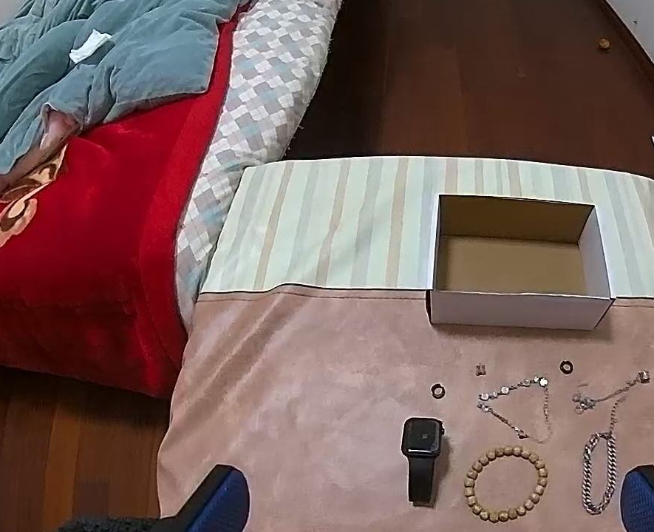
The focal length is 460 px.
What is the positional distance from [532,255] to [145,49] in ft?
2.46

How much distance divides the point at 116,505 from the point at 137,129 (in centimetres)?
78.3

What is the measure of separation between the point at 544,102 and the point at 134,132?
120.4 cm

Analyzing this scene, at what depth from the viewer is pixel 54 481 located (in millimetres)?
927

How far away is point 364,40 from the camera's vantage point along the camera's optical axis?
5.468ft

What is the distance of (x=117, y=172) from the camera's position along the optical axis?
0.64 m

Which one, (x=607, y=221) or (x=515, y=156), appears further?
(x=515, y=156)

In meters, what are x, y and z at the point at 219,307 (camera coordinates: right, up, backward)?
(-0.129, -0.046, -0.532)

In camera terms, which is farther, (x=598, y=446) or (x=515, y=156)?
(x=515, y=156)

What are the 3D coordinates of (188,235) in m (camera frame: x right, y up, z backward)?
(-0.180, 0.042, -0.567)

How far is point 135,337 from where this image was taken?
0.62 m

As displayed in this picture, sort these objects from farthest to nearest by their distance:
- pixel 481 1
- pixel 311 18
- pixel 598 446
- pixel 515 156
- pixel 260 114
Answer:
pixel 481 1 > pixel 515 156 > pixel 311 18 > pixel 260 114 > pixel 598 446

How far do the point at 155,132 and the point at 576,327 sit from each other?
2.185 feet

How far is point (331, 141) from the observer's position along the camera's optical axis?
133.0 centimetres

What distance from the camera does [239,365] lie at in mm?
481

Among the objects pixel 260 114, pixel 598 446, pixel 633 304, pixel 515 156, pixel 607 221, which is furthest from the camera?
pixel 515 156

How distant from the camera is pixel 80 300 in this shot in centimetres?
59.5

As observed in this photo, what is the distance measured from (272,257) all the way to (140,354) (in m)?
0.28

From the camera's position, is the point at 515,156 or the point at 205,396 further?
the point at 515,156

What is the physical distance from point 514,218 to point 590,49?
1524 mm

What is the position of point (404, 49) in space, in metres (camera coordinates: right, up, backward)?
(0.250, 0.833, -1.579)

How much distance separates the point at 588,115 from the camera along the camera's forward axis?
1225 millimetres

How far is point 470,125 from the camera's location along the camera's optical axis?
1270 millimetres
